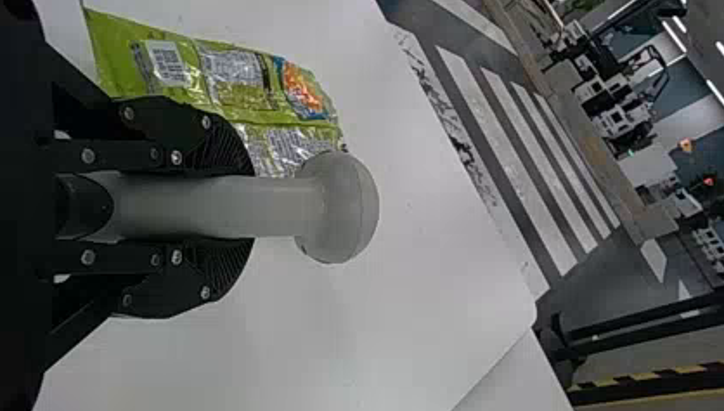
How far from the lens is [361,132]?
483 millimetres

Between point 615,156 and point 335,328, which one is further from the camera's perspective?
point 615,156

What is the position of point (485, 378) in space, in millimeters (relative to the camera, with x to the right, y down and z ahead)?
(164, 230, 494)

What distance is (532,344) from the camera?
0.615 metres

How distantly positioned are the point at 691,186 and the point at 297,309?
1416.2 cm

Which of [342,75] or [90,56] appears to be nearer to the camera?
[90,56]

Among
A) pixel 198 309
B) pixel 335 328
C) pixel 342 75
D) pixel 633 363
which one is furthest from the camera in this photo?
pixel 633 363

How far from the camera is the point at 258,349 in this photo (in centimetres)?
26.6

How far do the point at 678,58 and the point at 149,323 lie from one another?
1412.6 cm

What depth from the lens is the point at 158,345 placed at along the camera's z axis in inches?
8.91

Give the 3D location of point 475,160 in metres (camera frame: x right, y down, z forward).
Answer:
(0.837, -0.332, 2.753)

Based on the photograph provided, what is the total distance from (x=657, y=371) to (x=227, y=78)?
2.350m

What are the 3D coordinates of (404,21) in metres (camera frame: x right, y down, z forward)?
(0.355, -1.535, 3.119)

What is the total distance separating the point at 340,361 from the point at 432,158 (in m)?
0.361

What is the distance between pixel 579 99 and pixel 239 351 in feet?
30.051

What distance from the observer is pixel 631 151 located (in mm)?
7715

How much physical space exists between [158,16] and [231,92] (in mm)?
126

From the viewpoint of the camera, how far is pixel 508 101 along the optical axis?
13.697ft

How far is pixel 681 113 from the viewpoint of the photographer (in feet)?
34.878

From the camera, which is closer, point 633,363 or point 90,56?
point 90,56

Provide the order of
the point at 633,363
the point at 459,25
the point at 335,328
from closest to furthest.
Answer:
the point at 335,328 < the point at 633,363 < the point at 459,25

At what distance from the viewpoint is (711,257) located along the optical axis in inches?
412.44

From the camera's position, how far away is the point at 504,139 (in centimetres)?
345.1
